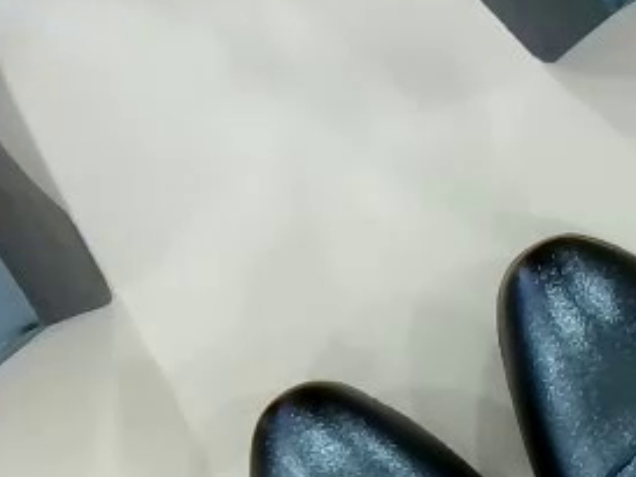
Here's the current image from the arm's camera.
Which one is farther, camera-wise: the spot at (481, 364) or the spot at (217, 61)? Answer in a sentence.
That's the spot at (217, 61).
Could you tell me how far apart the spot at (502, 459) and the spot at (294, 73) really are? (in m) Tell me briefly.
Close to 0.144 meters.
Assess if the spot at (502, 459) is at a larger distance from the camera than the spot at (294, 73).
no
Give me the range from the camera to the spot at (99, 89). (in m) Tell me briefly.
Somewhere near 0.300 meters.
Work out how far the spot at (523, 124) is from the camera's viewpoint. (in m) Tell me briefly.
Somewhere near 0.264 meters.
If you measured straight from the spot at (217, 61) to the spot at (99, 89) with a ruler, what would you get? (in m) Answer in a sentence.
It's about 0.046 meters.
What's the spatial distance between the spot at (276, 364) and the spot at (481, 364)? (in m) Tell me briefly.
Just about 0.064 meters.
